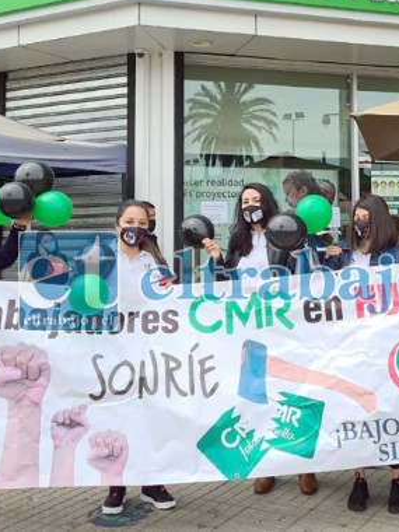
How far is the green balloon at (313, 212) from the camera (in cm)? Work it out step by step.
Edges: (304, 196), (326, 229)
Physical span ≈ 26.6 cm
Span in pixels = √((326 − 304)² + (229 − 196)²) = 40 px
Focal length ≈ 700 px
Distance = focal length × physical span ÷ span in pixels = 700 × 26.6 ÷ 40 = 465.5 cm
